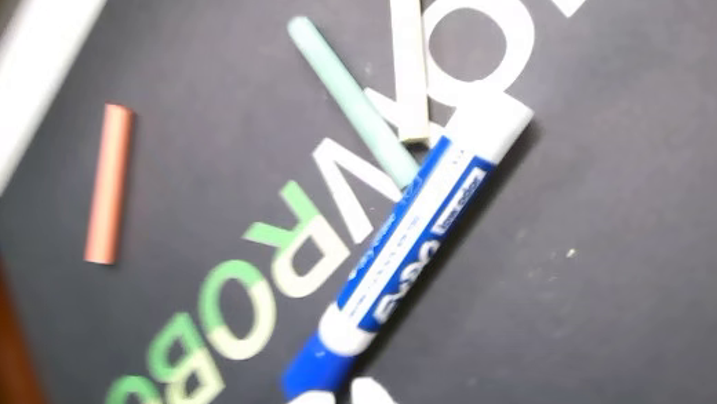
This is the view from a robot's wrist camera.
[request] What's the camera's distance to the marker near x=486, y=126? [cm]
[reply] 12.9 centimeters or so.
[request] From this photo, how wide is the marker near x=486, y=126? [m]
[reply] Close to 0.016 meters.
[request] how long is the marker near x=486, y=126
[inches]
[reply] I make the marker near x=486, y=126 about 4.6 inches.
